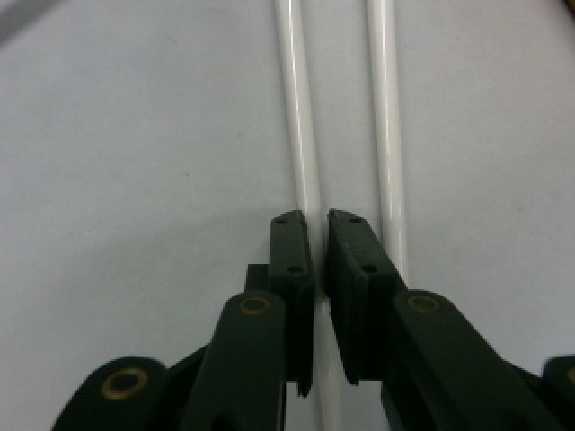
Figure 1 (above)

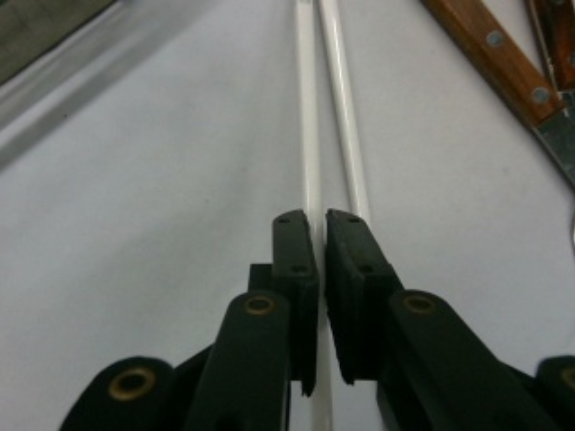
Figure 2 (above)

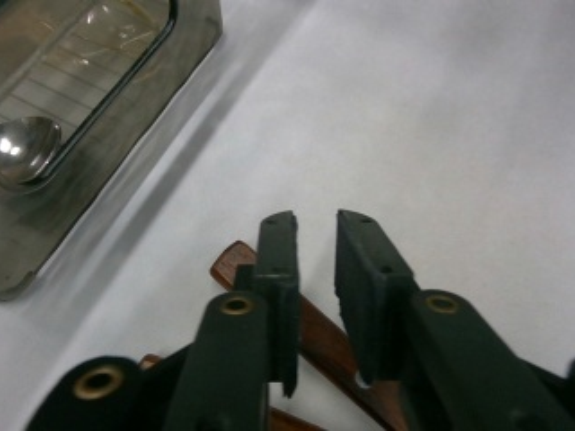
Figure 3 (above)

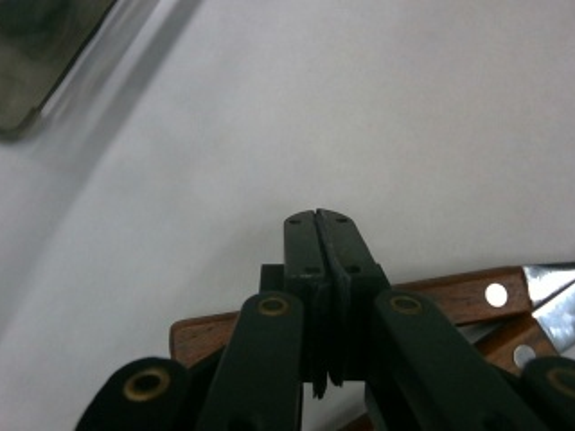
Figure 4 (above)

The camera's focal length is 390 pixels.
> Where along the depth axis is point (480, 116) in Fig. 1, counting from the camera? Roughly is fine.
about 114 mm
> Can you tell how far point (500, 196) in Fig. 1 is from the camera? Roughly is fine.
about 114 mm
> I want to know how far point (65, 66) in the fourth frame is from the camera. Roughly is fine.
about 122 mm
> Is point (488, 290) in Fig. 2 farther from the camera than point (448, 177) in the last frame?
yes
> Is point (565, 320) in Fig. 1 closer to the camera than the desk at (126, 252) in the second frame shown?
yes
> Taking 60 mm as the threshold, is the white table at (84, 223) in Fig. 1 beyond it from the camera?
yes
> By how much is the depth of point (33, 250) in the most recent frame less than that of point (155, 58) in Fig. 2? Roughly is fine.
38 mm
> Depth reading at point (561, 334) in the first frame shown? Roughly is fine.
about 115 mm
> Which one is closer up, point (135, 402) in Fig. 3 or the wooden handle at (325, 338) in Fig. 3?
point (135, 402) in Fig. 3
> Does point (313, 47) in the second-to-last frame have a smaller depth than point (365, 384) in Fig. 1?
no
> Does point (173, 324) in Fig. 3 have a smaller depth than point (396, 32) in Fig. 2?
yes
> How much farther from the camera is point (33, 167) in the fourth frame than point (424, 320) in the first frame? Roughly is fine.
56 mm
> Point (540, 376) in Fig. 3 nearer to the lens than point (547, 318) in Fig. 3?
yes
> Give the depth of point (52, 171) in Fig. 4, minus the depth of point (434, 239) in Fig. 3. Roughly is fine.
-30 mm
